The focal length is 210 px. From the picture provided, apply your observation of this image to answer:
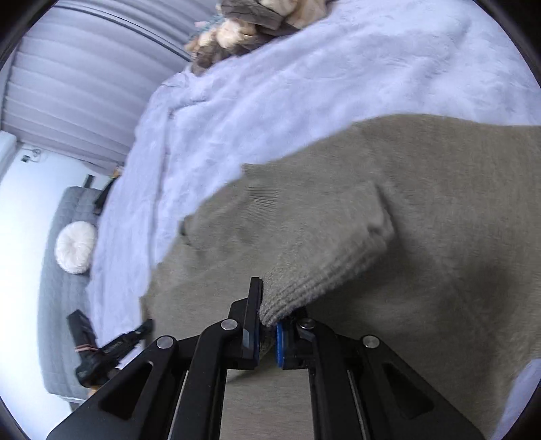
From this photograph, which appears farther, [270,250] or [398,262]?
[270,250]

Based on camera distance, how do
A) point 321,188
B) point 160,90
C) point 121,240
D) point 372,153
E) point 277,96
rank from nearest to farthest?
point 372,153 < point 321,188 < point 277,96 < point 121,240 < point 160,90

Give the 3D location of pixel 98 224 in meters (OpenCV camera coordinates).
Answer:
(-1.224, -0.039, 1.147)

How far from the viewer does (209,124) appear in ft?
0.994

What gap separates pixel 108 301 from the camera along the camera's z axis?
51.4 centimetres

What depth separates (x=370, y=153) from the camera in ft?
0.369

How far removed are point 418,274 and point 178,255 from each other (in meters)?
0.256

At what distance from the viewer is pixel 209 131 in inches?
11.94

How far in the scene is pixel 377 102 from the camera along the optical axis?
0.118 metres

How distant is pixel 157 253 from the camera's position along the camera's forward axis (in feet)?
1.087

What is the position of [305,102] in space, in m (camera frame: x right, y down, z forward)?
(0.036, -0.116, 0.162)

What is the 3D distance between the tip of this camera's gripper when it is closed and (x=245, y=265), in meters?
0.045

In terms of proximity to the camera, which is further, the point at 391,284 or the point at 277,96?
the point at 277,96

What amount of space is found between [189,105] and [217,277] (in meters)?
0.461

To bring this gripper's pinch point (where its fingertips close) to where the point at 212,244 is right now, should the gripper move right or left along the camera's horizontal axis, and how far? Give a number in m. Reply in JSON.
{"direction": "left", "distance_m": 0.055}

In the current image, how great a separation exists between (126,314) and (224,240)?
1.348 feet

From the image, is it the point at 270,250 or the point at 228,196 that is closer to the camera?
the point at 270,250

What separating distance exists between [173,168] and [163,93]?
86.2 cm

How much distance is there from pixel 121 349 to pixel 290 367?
0.289m

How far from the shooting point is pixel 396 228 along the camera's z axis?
10.0 centimetres

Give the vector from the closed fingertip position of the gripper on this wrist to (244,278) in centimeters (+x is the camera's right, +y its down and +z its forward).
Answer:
(-1.9, 0.4, 3.7)

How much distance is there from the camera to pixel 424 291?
0.084 meters

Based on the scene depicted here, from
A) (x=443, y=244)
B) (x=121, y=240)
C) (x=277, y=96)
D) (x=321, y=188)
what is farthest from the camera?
(x=121, y=240)

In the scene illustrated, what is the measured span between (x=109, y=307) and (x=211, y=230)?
1.920ft

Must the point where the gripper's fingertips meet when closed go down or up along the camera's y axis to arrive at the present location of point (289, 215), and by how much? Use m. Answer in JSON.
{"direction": "up", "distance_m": 0.047}

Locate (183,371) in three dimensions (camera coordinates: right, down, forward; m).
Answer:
(-0.032, 0.054, 0.061)

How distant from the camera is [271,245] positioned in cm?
15.6
